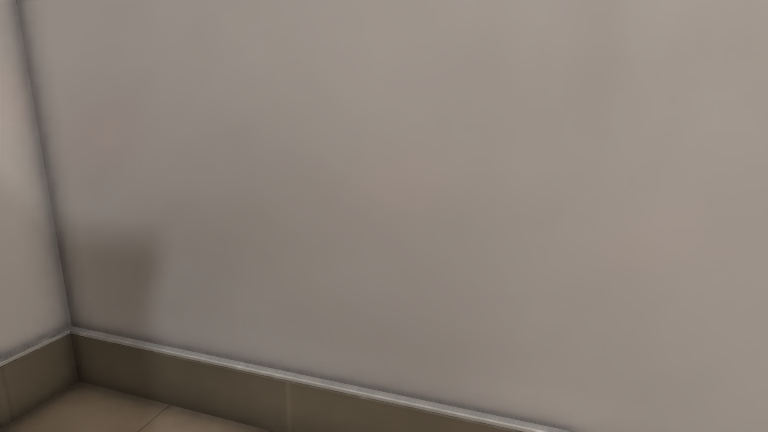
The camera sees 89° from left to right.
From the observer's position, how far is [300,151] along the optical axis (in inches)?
15.51

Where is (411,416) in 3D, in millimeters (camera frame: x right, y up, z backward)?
(29, -212, -412)

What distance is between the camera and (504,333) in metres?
0.375

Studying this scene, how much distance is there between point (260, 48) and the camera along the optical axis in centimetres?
38.3

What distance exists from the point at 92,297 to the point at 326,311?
342 mm

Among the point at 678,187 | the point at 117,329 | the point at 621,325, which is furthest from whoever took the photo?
the point at 117,329

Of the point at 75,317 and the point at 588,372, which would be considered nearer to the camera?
the point at 588,372

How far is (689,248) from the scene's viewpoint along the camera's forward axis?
0.317 meters

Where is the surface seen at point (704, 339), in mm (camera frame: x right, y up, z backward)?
(270, -104, -328)

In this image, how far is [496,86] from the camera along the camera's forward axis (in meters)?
0.331

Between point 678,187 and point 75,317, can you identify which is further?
point 75,317

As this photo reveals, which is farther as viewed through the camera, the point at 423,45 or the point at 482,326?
the point at 482,326

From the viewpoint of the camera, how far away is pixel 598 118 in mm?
316

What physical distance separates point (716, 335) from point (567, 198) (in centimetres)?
16.6

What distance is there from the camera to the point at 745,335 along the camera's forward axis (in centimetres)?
31.9

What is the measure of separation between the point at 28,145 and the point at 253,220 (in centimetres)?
31.1

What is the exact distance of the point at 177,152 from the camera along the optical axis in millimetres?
436

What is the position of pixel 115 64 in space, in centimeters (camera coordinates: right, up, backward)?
(-29.9, 16.9, -43.4)

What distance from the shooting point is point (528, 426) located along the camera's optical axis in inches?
14.98

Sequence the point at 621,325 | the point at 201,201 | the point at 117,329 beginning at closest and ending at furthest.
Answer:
the point at 621,325 < the point at 201,201 < the point at 117,329

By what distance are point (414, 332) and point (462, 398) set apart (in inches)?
3.33

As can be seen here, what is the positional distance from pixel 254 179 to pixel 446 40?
0.237m

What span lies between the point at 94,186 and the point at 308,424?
1.275ft
